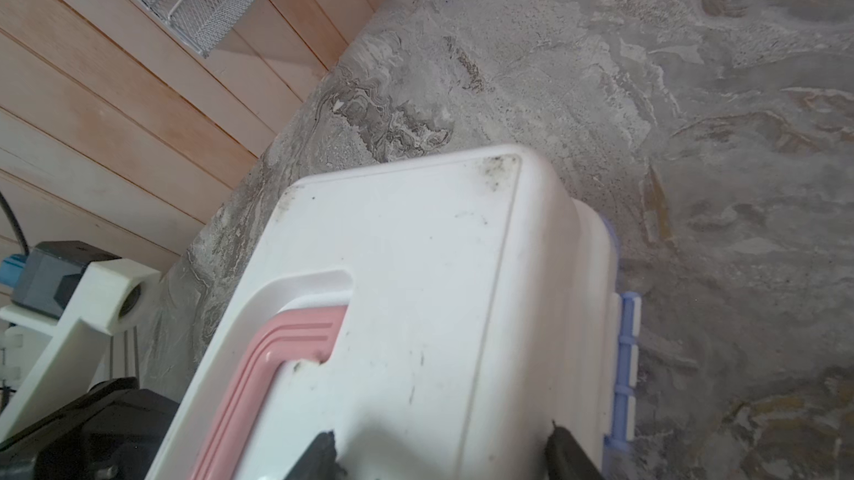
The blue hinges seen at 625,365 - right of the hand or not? Yep.
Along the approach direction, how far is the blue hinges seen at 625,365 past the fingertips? Approx. 1.4 inches.
